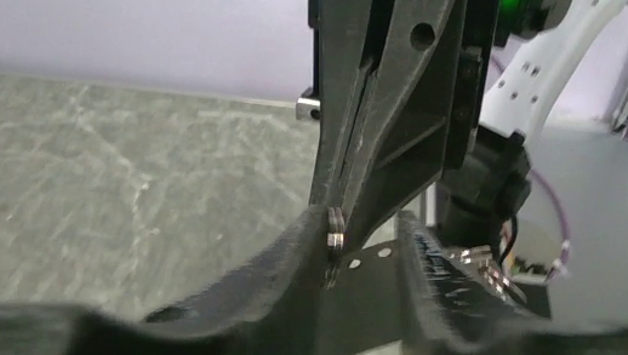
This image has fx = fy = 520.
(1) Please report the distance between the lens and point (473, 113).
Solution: 0.201 meters.
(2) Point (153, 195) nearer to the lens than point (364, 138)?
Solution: No.
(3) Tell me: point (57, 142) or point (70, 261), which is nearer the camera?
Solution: Point (70, 261).
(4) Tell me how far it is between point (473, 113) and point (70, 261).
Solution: 0.467 meters.
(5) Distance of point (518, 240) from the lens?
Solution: 0.558 meters.
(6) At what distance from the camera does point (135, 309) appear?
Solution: 0.504 meters.
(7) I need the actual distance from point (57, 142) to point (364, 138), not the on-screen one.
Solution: 0.625 meters.
